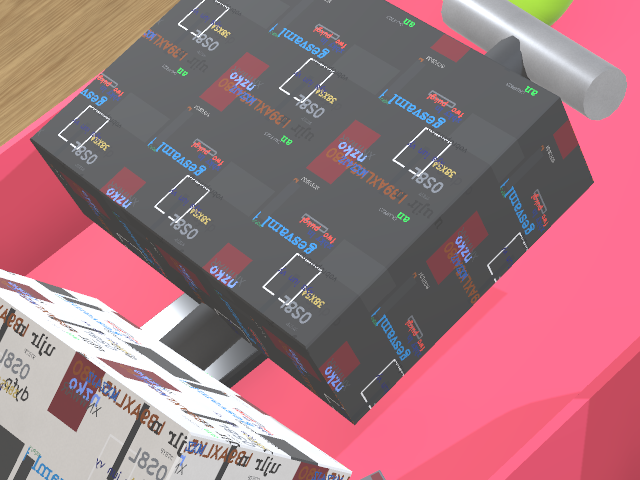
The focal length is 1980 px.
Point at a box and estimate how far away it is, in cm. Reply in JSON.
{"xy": [319, 177], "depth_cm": 87.3}
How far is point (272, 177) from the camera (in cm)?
88.3
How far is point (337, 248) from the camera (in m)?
0.84
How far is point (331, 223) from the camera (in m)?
0.85
